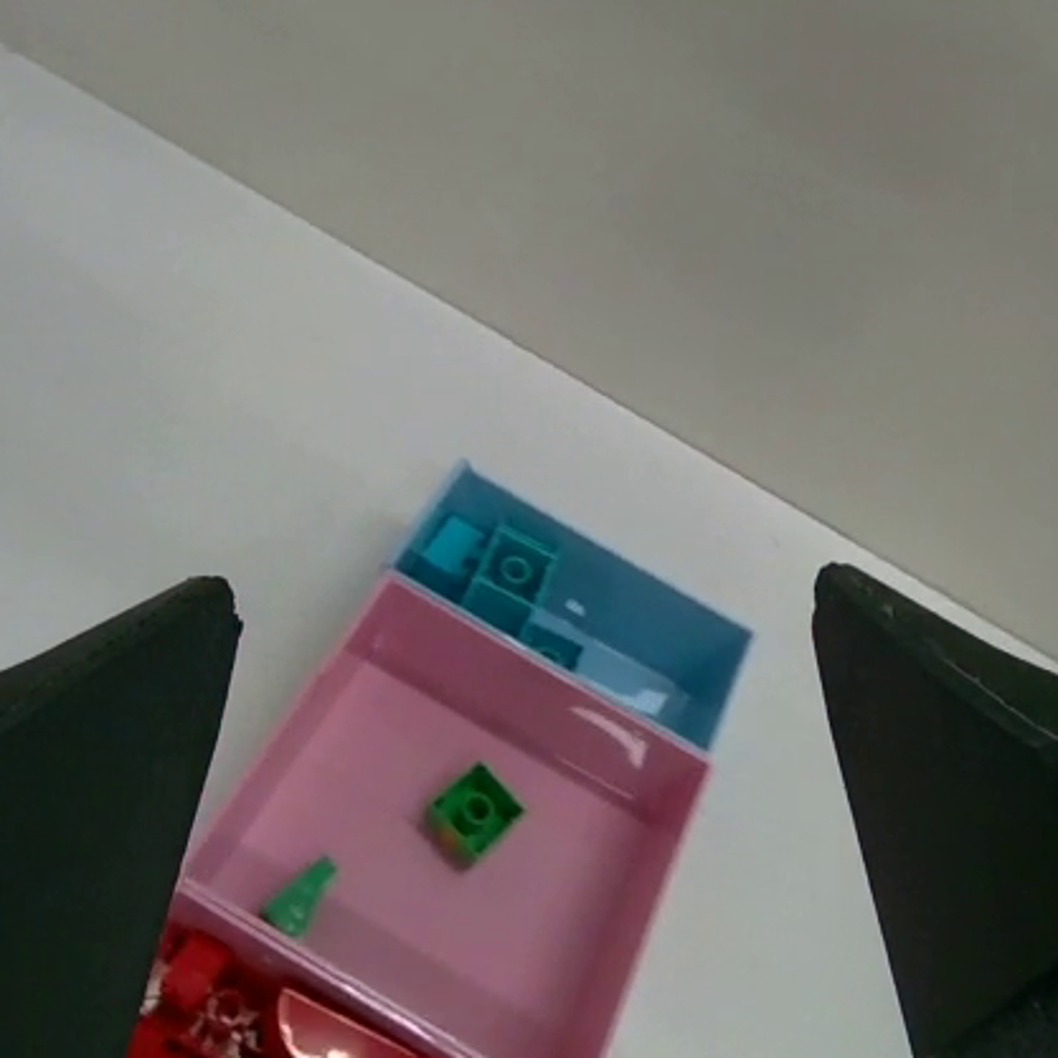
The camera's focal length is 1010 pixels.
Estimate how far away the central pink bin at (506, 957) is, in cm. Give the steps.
Actual size ≈ 15.3 cm
Edges: (365, 1009), (560, 674)
Size in the image = √((560 - 365)² + (1009 - 674)²) = 388 px
Depth = focal length · actual size / size in the image = 1010 · 15.3 / 388 = 39.8 cm
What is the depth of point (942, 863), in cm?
10.0
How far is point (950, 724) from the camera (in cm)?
9.7
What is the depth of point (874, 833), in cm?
12.2
